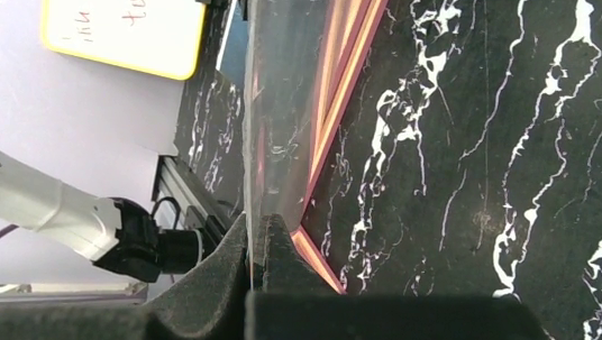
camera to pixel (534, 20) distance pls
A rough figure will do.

roughly 11 inches

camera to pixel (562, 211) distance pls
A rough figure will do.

roughly 10 inches

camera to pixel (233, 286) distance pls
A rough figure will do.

roughly 3 inches

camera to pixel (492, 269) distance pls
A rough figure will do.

roughly 11 inches

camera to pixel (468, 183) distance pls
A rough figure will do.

roughly 12 inches

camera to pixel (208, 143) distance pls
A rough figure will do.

roughly 28 inches

